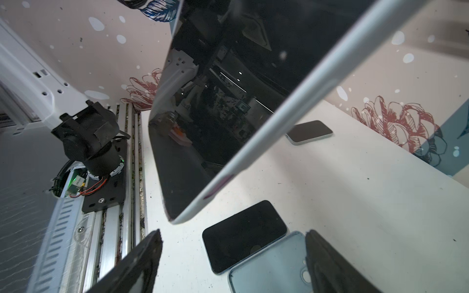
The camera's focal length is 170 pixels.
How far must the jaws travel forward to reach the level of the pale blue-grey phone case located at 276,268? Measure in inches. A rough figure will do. 4 inches
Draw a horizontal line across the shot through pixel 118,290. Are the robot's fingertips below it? no
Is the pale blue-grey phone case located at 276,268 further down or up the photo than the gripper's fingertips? down
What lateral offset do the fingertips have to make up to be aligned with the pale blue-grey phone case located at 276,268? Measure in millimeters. 72 millimeters right
